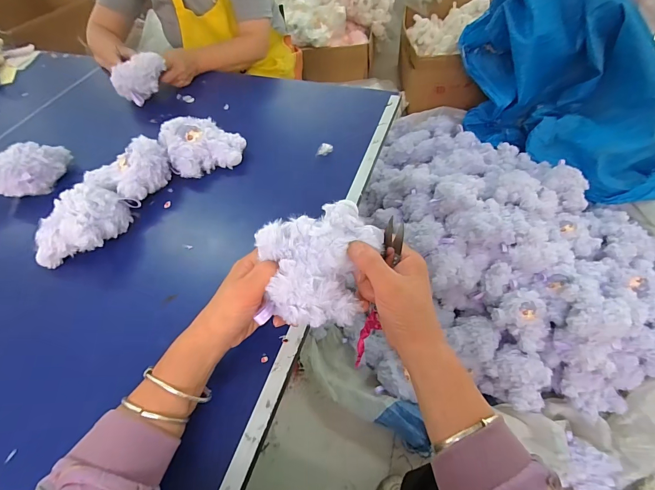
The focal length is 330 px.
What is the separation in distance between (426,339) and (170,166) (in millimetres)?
479

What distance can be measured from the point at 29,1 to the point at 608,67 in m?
2.635

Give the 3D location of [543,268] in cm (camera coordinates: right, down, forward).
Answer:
(49.8, 5.5, 77.2)

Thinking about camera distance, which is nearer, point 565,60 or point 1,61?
point 1,61

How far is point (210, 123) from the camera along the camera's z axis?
598 mm

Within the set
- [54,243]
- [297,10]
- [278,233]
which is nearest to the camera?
[278,233]

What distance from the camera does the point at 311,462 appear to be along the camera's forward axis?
78.9 centimetres

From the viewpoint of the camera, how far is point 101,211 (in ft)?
1.506

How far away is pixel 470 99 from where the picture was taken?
1285mm

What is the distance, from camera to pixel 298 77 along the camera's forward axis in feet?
3.380

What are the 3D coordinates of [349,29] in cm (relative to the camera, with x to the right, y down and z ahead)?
(9.1, -89.8, 139.1)

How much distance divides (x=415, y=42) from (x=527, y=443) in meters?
1.516

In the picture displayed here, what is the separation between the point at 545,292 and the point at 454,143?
23.20 inches

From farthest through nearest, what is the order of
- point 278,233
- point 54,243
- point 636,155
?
point 636,155 → point 54,243 → point 278,233

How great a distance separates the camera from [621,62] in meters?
1.005

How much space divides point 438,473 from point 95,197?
1.726ft

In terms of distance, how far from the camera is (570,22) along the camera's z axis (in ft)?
3.347

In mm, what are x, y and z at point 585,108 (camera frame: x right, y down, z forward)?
(843, -445, 1090)

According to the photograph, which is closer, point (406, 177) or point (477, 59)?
point (406, 177)

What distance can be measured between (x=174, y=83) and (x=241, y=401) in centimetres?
66.6

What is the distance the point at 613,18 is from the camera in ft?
3.238

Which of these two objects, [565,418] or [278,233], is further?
[565,418]

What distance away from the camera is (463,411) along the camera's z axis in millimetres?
288
